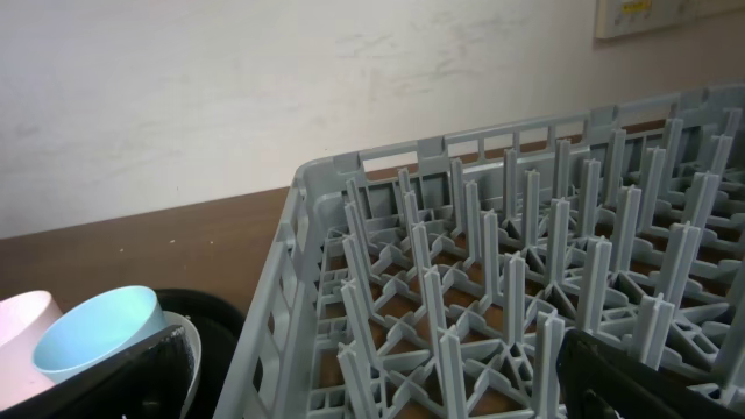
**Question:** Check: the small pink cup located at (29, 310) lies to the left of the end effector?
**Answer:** yes

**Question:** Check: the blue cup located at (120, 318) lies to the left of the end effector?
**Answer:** yes

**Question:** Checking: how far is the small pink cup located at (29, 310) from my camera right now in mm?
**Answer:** 300 mm

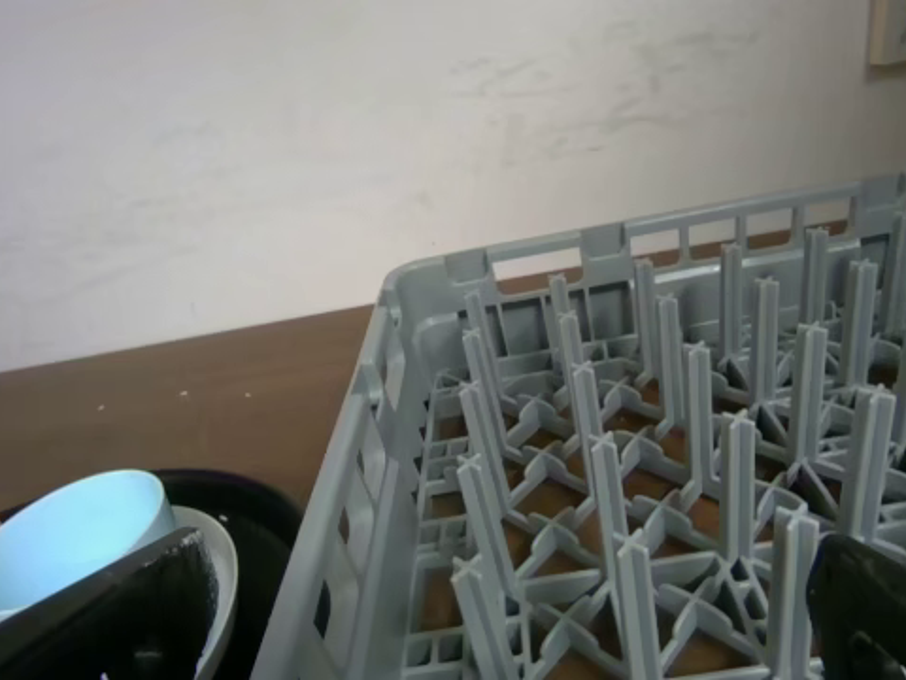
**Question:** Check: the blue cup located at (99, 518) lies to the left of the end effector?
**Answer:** yes

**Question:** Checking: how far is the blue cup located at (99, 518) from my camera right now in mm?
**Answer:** 286 mm

